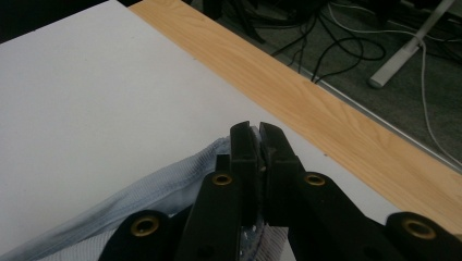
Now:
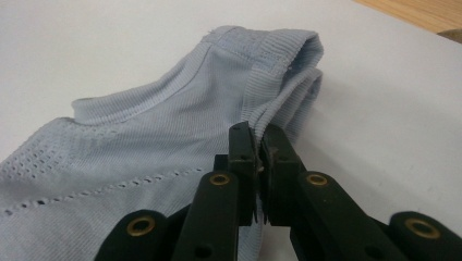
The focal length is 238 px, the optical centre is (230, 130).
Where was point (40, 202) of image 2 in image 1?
out of view
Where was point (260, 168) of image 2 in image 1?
on the gripper
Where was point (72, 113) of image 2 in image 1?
out of view
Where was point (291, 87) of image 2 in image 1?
out of view
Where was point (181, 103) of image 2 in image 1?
out of view
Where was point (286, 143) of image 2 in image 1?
on the gripper
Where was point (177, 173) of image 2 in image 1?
out of view
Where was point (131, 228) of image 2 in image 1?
on the gripper
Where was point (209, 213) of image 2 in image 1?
on the gripper
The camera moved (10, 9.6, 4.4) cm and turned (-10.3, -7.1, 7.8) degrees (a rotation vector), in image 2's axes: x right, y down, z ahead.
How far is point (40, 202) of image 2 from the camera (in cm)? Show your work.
In image 1: out of view, so can't triangulate
Depth by eye ≈ 11.7 cm
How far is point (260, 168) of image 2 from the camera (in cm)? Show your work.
In image 1: it moves with the camera, so can't triangulate
Depth by eye ≈ 8.6 cm
